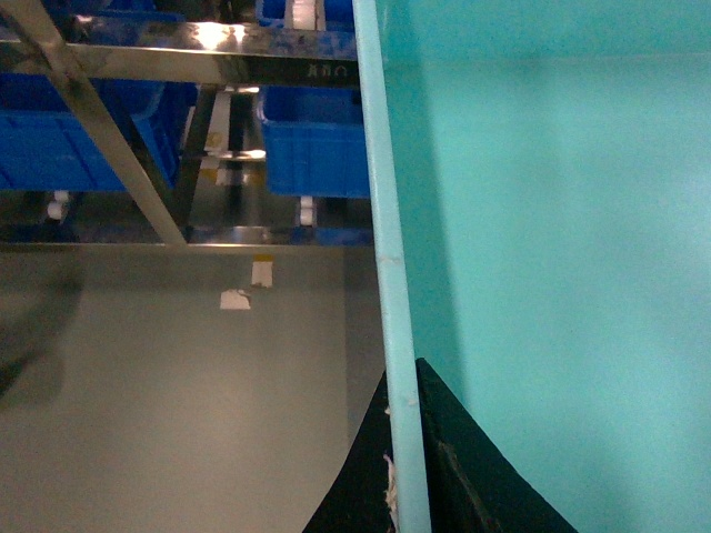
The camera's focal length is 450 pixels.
Query: How far away from the viewer does the spot at pixel (427, 356) sit? Roughly is fine.
Result: 16cm.
Query: Please determine how far apart the spot at pixel (586, 86) and the spot at pixel (427, 356) are. Roughly is fine.
Result: 14cm.
Query: Estimate depth: the spot at pixel (664, 191). Roughly is fine.
Result: 19cm.
Query: Tell me the distance from the viewpoint to the spot at pixel (553, 34). Roughly is fine.
Result: 19cm.
Query: Can you estimate how far the spot at pixel (502, 66) is from the spot at pixel (443, 54)? Roughly is fine.
Result: 3cm.
Query: Based on this photo, what's the distance between the spot at pixel (458, 259) and the spot at pixel (664, 191)? Roughly is fine.
Result: 9cm.
Query: Depth estimate for the spot at pixel (443, 54), please. Roughly is fine.
Result: 19cm.
